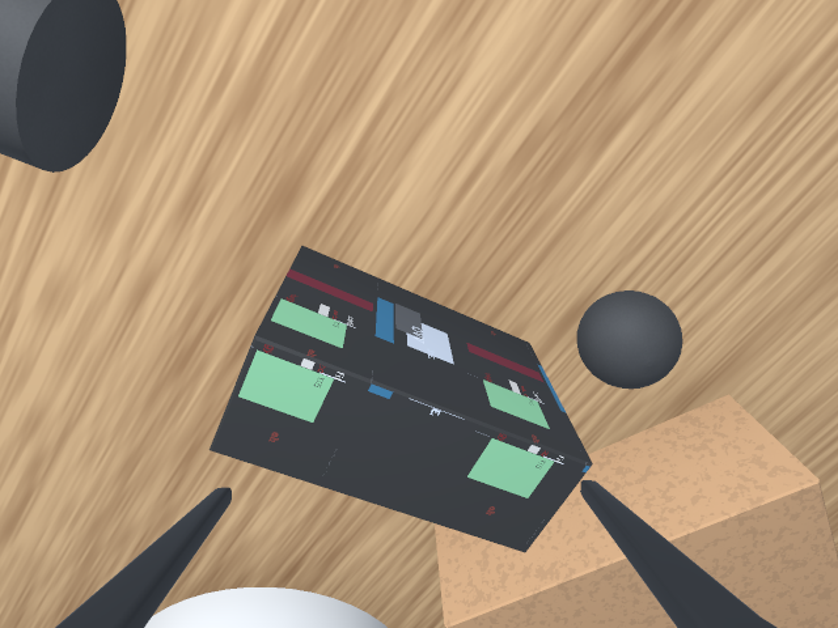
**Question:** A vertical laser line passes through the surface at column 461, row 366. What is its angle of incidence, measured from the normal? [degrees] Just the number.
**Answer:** 90

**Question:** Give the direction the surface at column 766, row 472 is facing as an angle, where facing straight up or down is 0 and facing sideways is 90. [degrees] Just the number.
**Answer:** 90

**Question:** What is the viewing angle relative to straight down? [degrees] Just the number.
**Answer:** 25

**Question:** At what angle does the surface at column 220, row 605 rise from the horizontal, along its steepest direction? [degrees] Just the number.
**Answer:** 81

